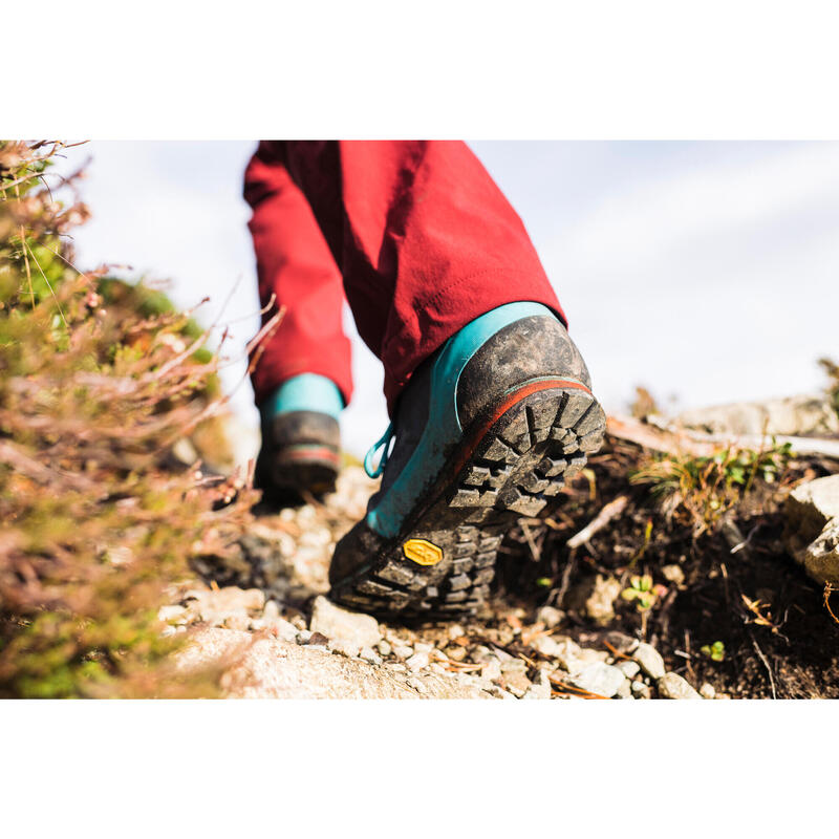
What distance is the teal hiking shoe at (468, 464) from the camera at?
That's 58.4 cm.

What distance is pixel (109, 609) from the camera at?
That's 46.6 cm.

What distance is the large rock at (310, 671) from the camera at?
That's 56.7 cm.

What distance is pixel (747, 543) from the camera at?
That's 70.8 cm.

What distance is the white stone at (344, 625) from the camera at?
That's 65.8 cm.

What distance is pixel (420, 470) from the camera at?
That's 61.4 cm.

